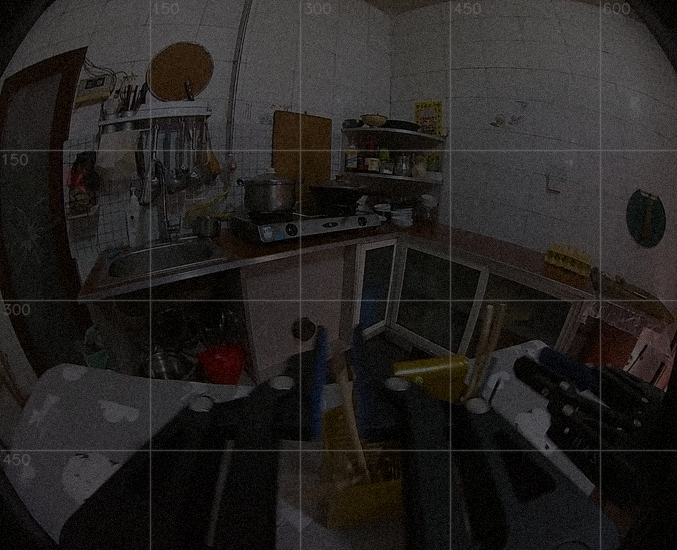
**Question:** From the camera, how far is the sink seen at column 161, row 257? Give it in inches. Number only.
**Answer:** 34.2

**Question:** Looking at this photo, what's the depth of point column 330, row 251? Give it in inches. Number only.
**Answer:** 48.8

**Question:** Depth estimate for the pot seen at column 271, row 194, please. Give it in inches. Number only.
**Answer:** 42.7

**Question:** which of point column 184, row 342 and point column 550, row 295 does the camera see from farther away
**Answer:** point column 184, row 342

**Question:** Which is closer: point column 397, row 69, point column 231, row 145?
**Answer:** point column 231, row 145

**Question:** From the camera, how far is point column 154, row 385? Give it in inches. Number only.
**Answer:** 12.0

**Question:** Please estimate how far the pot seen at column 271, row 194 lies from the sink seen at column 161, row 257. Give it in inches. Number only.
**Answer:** 21.4

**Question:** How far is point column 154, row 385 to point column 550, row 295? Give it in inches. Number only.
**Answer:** 53.9

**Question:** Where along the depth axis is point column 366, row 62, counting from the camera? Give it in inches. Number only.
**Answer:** 62.9

